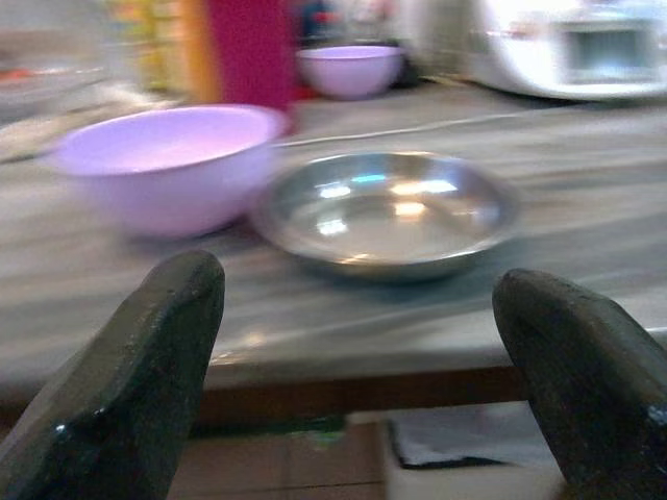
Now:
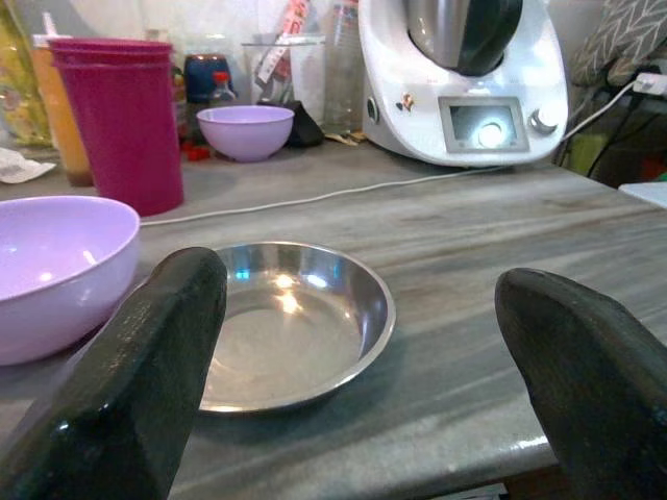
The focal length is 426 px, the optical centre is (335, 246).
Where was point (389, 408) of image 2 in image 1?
hidden
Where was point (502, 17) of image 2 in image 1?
out of view
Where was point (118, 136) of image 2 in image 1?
[241, 61]
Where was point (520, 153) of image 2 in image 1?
[647, 83]
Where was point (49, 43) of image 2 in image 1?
out of view
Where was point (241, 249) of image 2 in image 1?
[360, 157]
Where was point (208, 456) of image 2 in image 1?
[346, 310]
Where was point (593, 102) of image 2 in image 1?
out of view
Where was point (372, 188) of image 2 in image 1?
[479, 119]
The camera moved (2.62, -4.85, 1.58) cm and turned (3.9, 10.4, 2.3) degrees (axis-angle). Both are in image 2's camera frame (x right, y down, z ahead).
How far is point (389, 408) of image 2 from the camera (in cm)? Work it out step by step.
In image 1: hidden, so can't triangulate
Depth by eye ≈ 21.7 cm
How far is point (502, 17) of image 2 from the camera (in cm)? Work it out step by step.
In image 1: out of view, so can't triangulate
Depth by eye ≈ 52.0 cm
